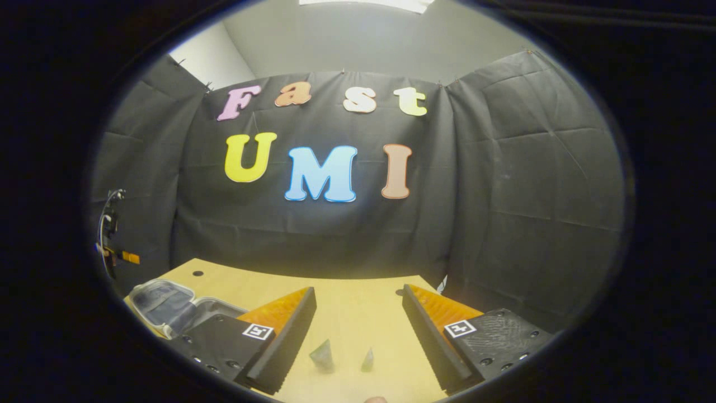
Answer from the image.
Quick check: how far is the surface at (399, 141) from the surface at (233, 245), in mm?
1115
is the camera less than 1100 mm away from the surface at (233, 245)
Yes
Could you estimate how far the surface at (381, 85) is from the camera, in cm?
87.2
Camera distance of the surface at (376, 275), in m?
0.846
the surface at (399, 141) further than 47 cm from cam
Yes
